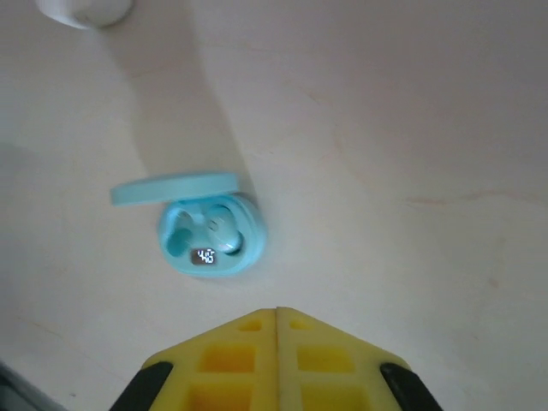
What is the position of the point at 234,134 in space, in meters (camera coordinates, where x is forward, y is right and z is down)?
(0.172, -0.020, -0.036)

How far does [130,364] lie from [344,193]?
0.182 meters

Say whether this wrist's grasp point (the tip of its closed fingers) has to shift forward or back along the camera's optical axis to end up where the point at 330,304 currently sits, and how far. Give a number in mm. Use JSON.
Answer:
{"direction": "forward", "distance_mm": 64}

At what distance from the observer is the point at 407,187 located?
140mm

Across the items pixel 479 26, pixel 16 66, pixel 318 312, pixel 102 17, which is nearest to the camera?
pixel 479 26

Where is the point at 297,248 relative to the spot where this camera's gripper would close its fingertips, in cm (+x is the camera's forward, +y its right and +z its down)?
(6.9, 1.1, -1.3)

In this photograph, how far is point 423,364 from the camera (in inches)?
5.62

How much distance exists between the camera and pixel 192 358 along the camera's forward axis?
65 mm

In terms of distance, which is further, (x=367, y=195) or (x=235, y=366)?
(x=367, y=195)

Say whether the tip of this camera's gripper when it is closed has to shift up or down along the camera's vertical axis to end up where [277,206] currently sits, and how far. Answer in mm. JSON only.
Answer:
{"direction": "up", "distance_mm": 33}

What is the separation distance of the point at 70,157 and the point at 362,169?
0.196 m

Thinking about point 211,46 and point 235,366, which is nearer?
point 235,366

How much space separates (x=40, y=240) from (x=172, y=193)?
0.598 ft

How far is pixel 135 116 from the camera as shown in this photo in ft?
0.656

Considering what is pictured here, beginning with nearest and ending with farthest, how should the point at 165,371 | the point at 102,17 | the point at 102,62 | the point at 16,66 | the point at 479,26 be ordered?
the point at 165,371 < the point at 479,26 < the point at 102,17 < the point at 102,62 < the point at 16,66

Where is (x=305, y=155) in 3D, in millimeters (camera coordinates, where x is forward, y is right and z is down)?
(157, 15, -23)

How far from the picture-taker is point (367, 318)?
5.96 inches

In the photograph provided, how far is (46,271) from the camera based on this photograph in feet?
0.823

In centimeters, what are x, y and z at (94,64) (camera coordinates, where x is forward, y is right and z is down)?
(21.1, -11.2, -8.9)

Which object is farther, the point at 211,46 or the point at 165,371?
the point at 211,46

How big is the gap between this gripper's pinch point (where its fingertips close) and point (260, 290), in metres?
0.081

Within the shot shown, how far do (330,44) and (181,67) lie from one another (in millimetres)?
83

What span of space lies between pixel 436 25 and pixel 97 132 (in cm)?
19.7

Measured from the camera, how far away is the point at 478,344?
0.437 ft

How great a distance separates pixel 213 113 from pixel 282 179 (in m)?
0.053

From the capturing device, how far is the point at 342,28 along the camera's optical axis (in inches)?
5.71

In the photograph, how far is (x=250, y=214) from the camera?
155mm
